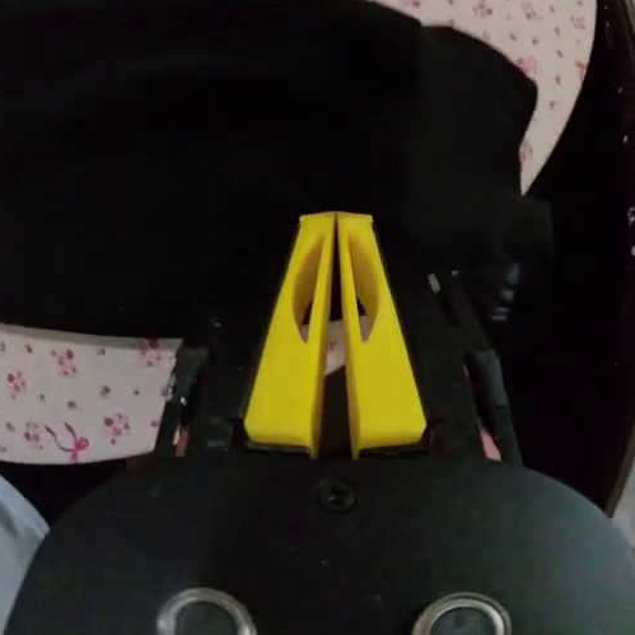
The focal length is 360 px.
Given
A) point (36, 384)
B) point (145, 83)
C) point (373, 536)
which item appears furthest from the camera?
point (36, 384)

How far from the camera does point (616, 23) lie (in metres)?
0.157

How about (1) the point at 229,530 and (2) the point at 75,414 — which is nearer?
(1) the point at 229,530

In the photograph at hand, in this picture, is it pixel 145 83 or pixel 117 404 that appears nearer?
pixel 145 83

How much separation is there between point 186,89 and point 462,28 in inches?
7.28

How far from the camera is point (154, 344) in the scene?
0.189 meters

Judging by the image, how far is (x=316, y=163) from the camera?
6.84 inches

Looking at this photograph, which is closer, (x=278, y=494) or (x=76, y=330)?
(x=278, y=494)

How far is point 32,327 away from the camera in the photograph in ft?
0.610

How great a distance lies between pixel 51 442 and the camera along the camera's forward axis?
0.198 meters

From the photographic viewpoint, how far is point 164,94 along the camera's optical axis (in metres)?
0.158

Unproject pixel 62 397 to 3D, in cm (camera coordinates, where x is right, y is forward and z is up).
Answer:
(-15.6, 19.3, -5.9)

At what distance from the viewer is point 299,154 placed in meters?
0.172

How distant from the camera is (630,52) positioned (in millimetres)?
155

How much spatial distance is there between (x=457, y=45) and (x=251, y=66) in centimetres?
13.4

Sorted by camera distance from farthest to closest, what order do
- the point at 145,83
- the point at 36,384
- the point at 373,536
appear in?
the point at 36,384
the point at 145,83
the point at 373,536

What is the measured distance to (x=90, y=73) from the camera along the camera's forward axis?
5.98 inches

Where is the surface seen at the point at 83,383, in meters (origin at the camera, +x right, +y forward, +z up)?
(-0.139, 0.192, -0.047)

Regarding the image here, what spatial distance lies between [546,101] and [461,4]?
9.2cm

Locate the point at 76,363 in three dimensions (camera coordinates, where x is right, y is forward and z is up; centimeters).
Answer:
(-14.3, 19.0, -3.5)

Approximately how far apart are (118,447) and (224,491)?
0.186 metres

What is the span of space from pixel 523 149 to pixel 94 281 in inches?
10.71

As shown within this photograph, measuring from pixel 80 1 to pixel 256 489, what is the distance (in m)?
0.287
